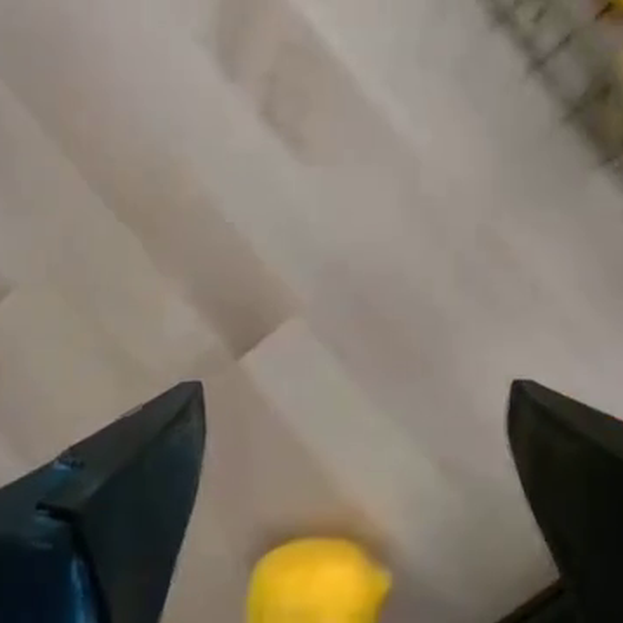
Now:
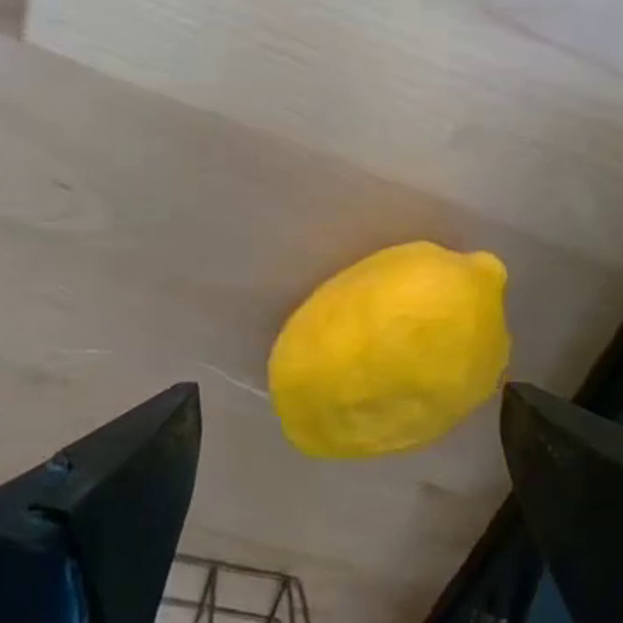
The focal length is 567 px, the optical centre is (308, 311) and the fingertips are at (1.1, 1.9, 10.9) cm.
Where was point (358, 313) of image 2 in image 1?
[301, 583]
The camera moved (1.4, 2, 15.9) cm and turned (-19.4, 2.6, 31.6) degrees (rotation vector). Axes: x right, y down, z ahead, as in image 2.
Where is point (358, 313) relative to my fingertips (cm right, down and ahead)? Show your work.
Same point in image 1: (301, 583)
Lens distortion: too large to triangulate
Estimated depth: about 13.0 cm
Right of the camera = (x - centre x) * depth / focal length = (358 - 308) * 13.0 / 567 = 1.1 cm
Down from the camera = (y - centre y) * depth / focal length = (313 - 311) * 13.0 / 567 = 0.0 cm
From the fingertips = (right, down, depth) - fingertips = (1.1, 0.0, 13.0) - (1.1, 1.9, 10.9) = (0.0, -1.9, 2.1) cm
Between the fingers? no
